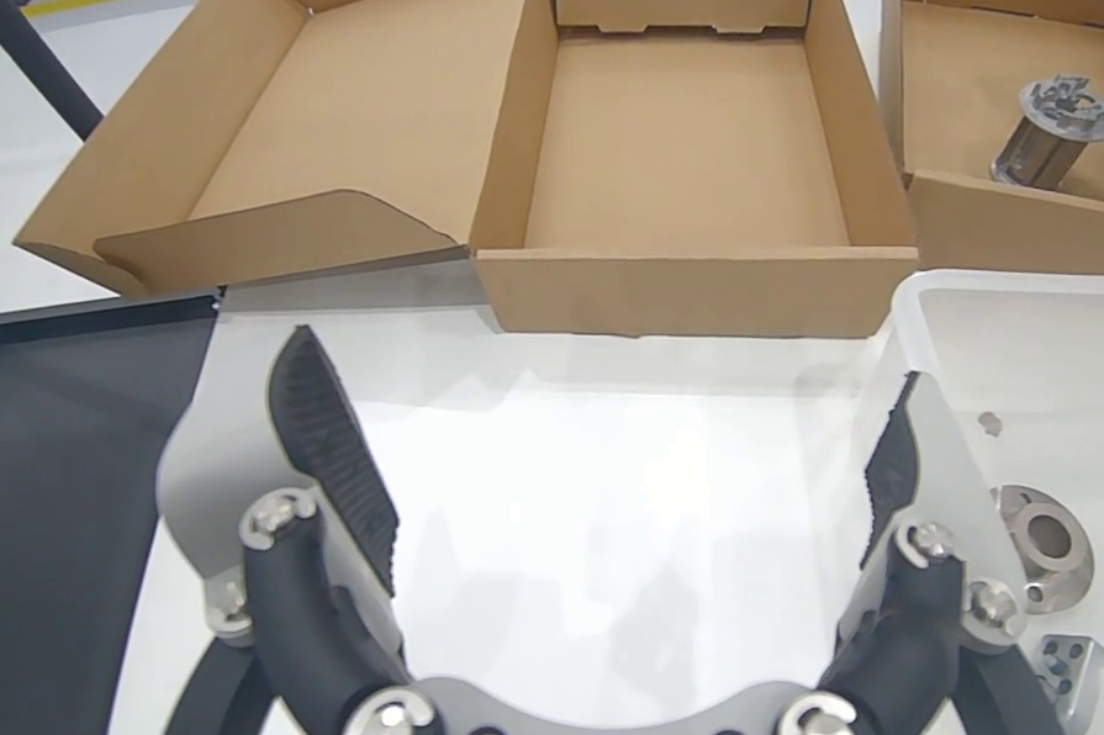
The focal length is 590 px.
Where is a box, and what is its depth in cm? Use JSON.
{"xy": [646, 135], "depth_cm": 41.3}
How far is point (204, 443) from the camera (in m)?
0.087
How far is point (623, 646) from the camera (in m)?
0.250
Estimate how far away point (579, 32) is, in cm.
48.3
